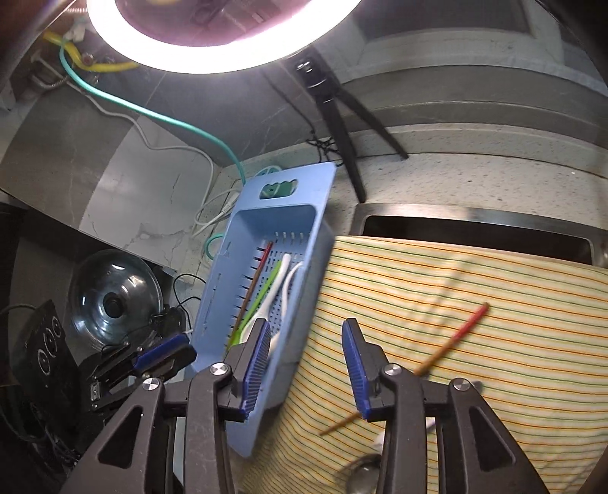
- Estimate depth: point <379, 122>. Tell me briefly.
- The camera sees point <379, 122> at a depth of 0.255 m.
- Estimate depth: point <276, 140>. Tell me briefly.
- The camera sees point <276, 140> at a depth of 0.405 m.
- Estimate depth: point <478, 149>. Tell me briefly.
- The camera sees point <478, 149> at a depth of 0.234 m.
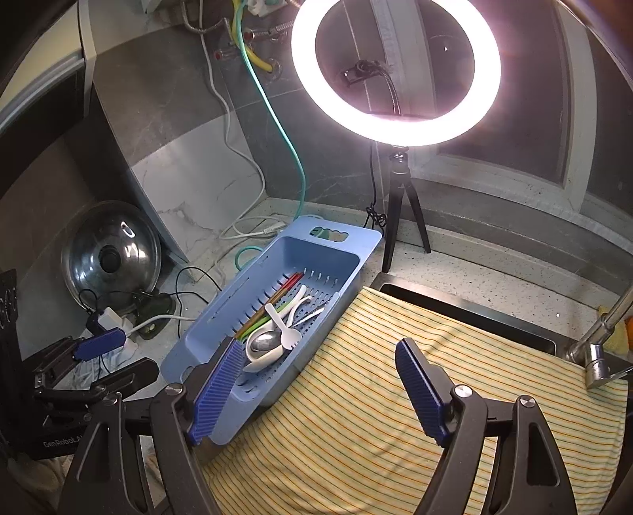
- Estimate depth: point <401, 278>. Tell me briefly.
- The camera sees point <401, 278> at a depth of 0.419 m.
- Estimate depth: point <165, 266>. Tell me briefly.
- The camera sees point <165, 266> at a depth of 0.613 m.
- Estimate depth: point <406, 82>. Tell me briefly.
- The camera sees point <406, 82> at a depth of 0.332 m.
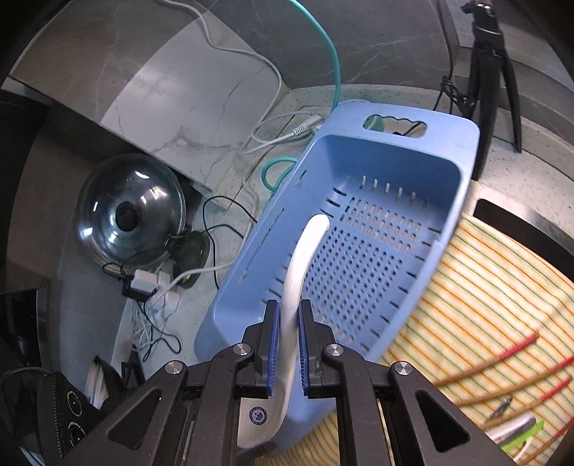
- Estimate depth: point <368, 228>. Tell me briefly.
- The camera sees point <368, 228> at a depth of 0.250 m.
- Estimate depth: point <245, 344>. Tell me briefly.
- The camera sees point <245, 344> at a depth of 0.085 m.
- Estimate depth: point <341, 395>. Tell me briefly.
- The camera sees point <341, 395> at a depth of 0.063 m.
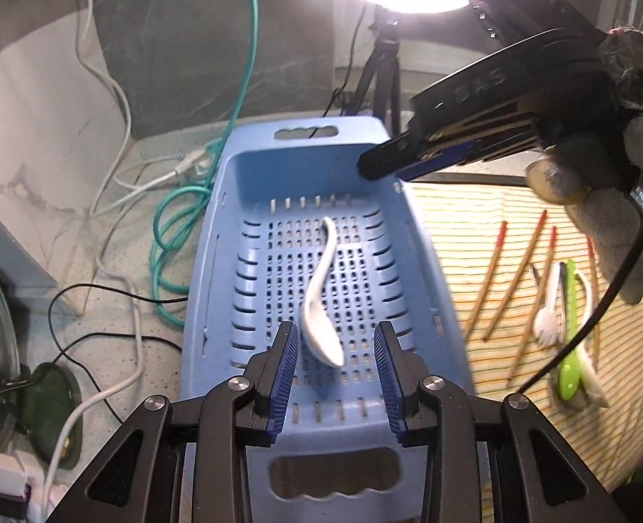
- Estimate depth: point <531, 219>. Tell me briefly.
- The camera sees point <531, 219> at a depth of 0.284 m.
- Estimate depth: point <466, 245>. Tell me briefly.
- The camera sees point <466, 245> at a depth of 0.264 m.
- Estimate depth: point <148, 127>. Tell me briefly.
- The camera sees point <148, 127> at a depth of 0.387 m.
